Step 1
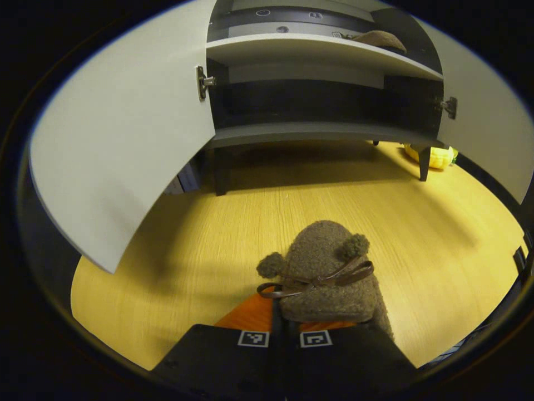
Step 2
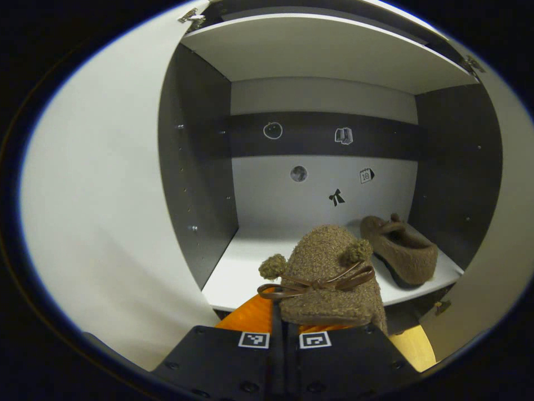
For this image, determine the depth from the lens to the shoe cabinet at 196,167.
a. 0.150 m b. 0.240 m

b.

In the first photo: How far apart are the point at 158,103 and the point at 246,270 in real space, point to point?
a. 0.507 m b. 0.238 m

b.

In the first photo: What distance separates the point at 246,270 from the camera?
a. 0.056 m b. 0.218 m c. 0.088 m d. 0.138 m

b.

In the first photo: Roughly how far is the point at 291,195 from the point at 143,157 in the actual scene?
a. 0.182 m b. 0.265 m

b.

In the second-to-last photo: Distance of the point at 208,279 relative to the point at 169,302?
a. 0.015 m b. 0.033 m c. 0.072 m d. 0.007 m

c.

